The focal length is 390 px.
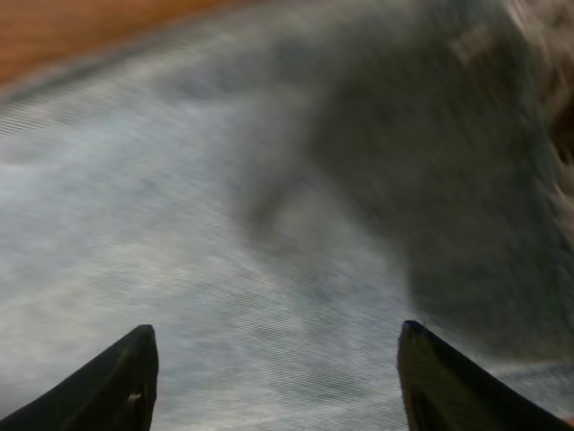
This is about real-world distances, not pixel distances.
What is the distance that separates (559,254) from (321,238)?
6.3 cm

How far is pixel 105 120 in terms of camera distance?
0.449 ft

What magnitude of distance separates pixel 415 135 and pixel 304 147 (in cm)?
3.2

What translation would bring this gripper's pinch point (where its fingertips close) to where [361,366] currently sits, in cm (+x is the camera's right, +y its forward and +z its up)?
(2.7, 3.2, -1.5)

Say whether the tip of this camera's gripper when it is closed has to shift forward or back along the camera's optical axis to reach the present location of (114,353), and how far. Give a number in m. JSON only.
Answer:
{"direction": "back", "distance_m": 0.020}

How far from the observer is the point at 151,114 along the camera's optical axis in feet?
0.431

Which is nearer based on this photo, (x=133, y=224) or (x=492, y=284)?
(x=492, y=284)

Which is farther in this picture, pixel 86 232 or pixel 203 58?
pixel 86 232

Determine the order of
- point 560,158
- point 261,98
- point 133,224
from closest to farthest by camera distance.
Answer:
point 560,158
point 261,98
point 133,224

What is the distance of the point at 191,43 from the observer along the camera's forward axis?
0.404ft

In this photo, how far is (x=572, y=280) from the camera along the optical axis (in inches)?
3.97

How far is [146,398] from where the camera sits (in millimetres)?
86

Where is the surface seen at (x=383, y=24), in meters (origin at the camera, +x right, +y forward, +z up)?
(0.026, 0.107, 0.053)

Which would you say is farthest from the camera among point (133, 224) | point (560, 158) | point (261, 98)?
point (133, 224)

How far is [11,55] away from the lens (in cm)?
14.3

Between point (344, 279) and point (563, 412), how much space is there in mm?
68

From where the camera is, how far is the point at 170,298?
0.468 feet

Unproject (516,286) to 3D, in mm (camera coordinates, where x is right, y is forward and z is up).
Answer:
(62, 106, -19)

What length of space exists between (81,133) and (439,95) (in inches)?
4.81

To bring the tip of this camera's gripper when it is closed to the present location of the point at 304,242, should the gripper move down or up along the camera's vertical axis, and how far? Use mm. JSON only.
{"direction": "up", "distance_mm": 26}

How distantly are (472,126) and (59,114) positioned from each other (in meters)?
0.141

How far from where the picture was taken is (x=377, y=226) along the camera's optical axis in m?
0.117

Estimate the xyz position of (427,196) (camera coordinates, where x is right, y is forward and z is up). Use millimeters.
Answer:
(40, 111, 5)

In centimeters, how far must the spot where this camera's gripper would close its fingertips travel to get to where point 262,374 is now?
4.8

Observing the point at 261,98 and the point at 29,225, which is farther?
the point at 29,225

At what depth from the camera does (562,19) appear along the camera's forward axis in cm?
9.2

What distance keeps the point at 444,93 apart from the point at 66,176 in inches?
5.31
